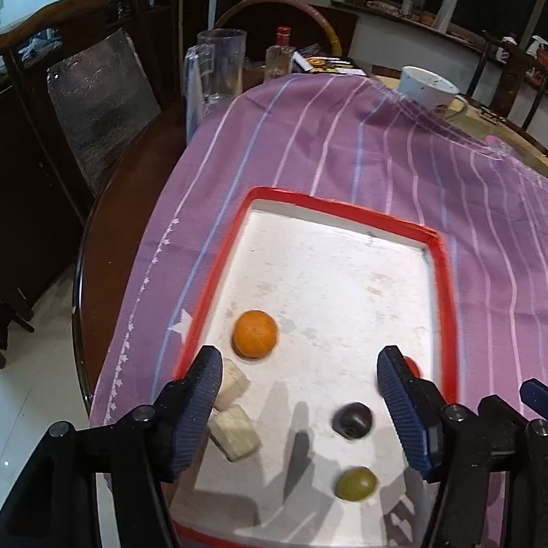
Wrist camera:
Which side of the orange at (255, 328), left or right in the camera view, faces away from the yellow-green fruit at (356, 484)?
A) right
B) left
B
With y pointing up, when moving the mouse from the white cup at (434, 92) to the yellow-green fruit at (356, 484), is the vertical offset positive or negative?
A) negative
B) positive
A
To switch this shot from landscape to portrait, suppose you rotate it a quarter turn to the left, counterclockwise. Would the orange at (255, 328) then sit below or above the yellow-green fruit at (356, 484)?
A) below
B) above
A
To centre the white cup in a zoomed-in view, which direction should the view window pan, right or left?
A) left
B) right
B
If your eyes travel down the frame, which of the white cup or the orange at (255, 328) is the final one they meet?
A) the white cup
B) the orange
B
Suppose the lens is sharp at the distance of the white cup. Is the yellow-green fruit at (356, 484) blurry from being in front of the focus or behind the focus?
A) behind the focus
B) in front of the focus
B
